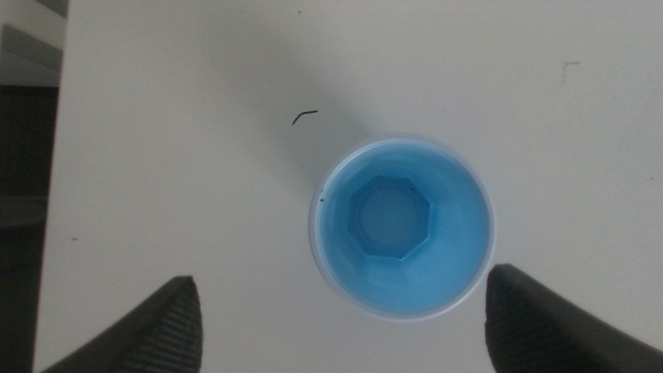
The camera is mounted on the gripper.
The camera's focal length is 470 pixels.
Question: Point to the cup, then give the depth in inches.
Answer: (402, 228), 9.9 inches

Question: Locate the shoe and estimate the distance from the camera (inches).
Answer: shoe not visible

